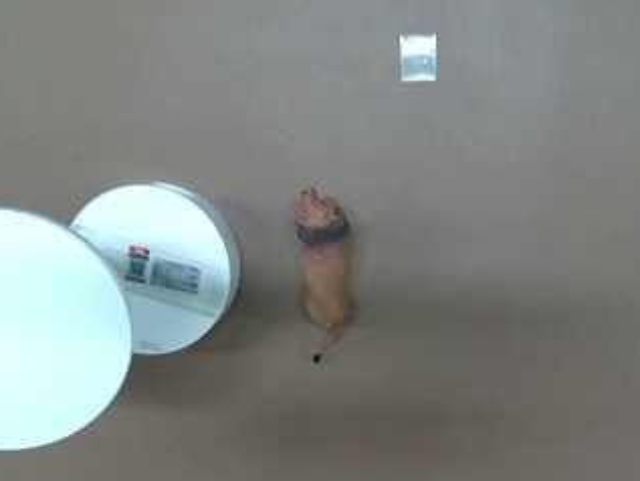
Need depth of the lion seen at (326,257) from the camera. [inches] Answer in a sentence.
The lion seen at (326,257) sits about 19.8 in away.
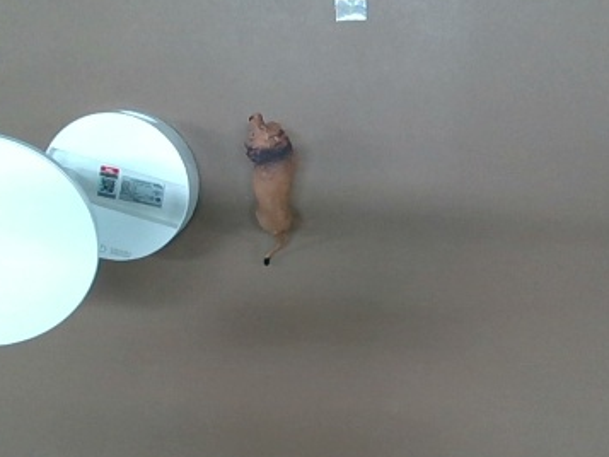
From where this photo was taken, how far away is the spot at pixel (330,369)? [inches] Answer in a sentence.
The camera is 23.1 in from the spot at pixel (330,369).
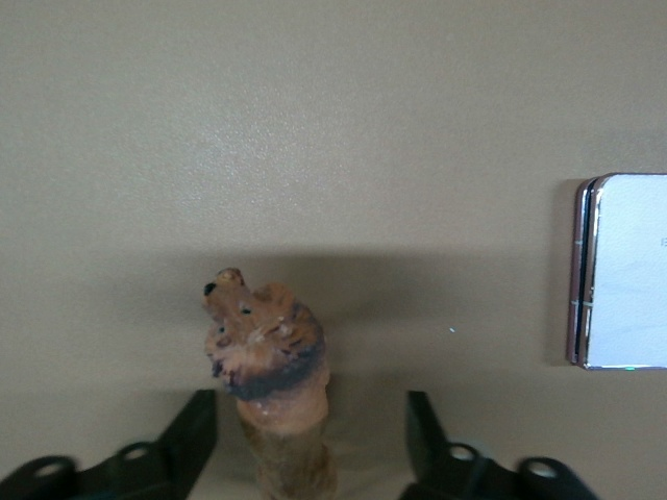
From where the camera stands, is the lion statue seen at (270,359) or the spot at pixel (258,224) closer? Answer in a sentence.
That would be the lion statue seen at (270,359).
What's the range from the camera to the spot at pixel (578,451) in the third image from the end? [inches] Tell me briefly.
22.1 in.
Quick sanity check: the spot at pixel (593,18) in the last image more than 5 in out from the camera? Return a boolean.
true
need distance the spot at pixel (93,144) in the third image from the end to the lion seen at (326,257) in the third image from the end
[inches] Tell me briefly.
roughly 7.5 in
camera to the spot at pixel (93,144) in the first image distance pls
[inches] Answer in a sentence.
The camera is 22.3 in from the spot at pixel (93,144) in the first image.
